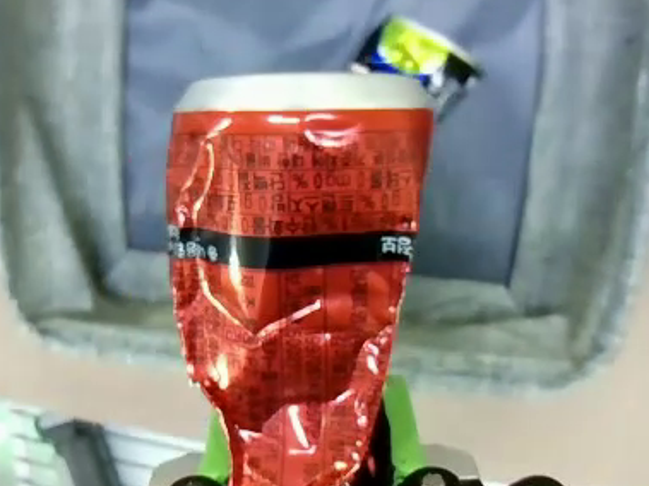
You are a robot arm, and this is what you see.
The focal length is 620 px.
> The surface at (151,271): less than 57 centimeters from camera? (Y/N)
Y.
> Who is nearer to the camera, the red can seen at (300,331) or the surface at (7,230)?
The red can seen at (300,331).
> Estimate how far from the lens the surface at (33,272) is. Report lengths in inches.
11.0 inches.
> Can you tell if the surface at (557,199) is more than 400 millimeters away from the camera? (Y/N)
N.
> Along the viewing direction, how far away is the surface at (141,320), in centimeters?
30.3 centimeters.
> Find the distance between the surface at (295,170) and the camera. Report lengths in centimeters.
9.7 centimeters.
